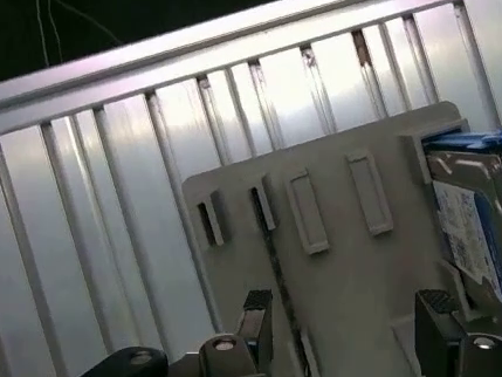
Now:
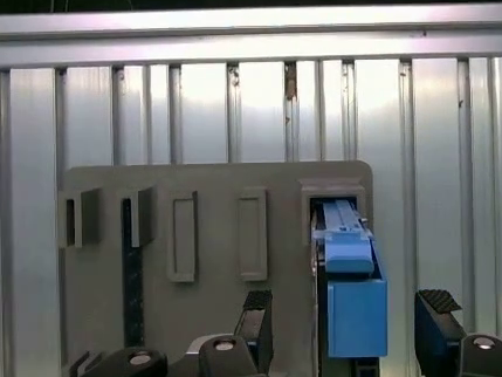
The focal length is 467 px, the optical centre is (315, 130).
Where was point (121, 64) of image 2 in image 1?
[202, 74]
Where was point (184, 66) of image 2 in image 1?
[261, 59]
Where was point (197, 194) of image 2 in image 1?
[308, 170]
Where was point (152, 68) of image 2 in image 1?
[233, 69]
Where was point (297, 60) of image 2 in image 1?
[362, 27]
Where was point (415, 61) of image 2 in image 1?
[467, 0]
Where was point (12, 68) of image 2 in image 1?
[105, 104]
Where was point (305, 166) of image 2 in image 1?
[398, 119]
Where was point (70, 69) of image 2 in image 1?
[158, 90]
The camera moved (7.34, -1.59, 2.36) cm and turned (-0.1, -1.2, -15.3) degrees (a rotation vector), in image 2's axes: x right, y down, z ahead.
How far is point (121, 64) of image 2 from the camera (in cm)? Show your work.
Match in image 1: (202, 74)
Lens distortion: small
With the camera's turn undone = (202, 74) rotated by (0.1, 1.2, 15.3) degrees = (231, 47)
Shift in x = 231 - 121 = 110 px
Pixels from centre = 231 - 315 = -84 px
Depth = (focal length × move right - pixels from centre × move ahead) / shift = (467 × 7.34 - (-84) × 2.36) / 110 = (3427.78 - (-198.24)) / 110 = 3626.02 / 110 = 33.0 cm
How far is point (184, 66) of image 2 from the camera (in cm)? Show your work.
Match in image 1: (261, 59)
Lens distortion: small
With the camera's turn undone = (261, 59) rotated by (0.1, 1.2, 15.3) degrees = (291, 48)
Shift in x = 291 - 184 = 107 px
Pixels from centre = 291 - 315 = -24 px
Depth = (focal length × move right - pixels from centre × move ahead) / shift = (467 × 7.34 - (-24) × 2.36) / 107 = (3427.78 - (-56.64)) / 107 = 3484.42 / 107 = 32.6 cm
